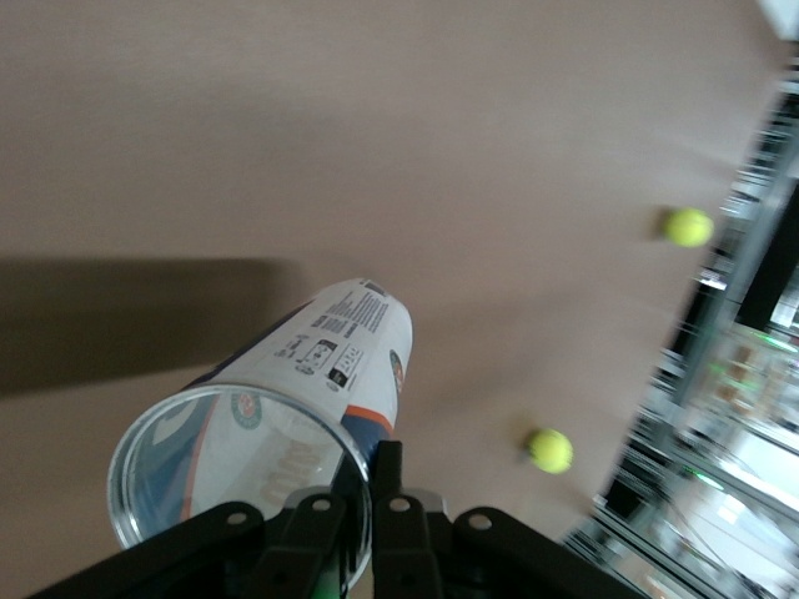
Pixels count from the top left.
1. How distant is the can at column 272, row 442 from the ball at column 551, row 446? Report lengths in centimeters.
about 66.0 centimeters
